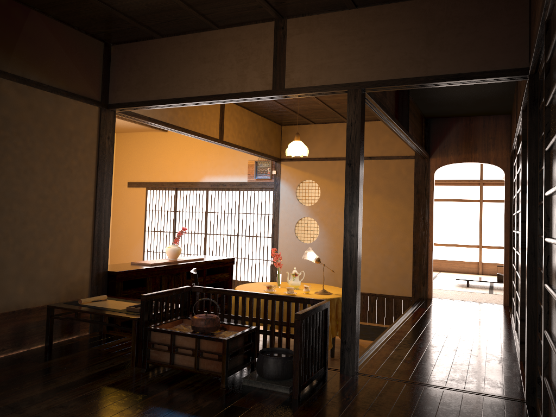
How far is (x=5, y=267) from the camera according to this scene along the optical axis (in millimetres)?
3499

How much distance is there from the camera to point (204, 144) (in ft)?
28.1

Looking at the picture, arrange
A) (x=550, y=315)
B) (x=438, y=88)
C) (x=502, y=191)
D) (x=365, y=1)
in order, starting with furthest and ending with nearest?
(x=502, y=191) > (x=438, y=88) > (x=365, y=1) > (x=550, y=315)

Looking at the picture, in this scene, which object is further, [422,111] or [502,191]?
[502,191]

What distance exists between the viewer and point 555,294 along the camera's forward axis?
1.70m

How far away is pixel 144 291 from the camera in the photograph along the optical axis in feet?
15.5

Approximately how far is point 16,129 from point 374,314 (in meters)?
5.41

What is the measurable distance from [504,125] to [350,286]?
14.5 feet

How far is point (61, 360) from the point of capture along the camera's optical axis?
11.3 ft

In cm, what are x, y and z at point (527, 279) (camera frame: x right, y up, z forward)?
(151, -51, 291)

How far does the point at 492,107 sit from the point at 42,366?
5742 millimetres

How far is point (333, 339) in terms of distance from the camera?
528 cm

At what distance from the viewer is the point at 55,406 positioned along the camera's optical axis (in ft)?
8.58

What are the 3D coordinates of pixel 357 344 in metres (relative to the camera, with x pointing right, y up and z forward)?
(0.55, -1.05, 3.36)

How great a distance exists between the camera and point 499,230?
14.2 metres

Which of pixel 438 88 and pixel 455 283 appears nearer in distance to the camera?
pixel 438 88

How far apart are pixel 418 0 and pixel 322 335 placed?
93.6 inches

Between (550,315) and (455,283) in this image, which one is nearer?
(550,315)

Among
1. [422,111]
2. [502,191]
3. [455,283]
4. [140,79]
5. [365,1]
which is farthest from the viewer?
[502,191]

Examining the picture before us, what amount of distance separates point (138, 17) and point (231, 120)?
8.98 feet

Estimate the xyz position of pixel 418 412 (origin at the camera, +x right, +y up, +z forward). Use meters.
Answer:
(0.79, -1.22, 2.70)

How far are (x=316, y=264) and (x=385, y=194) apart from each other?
1.53m

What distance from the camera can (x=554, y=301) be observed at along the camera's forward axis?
6.01 feet
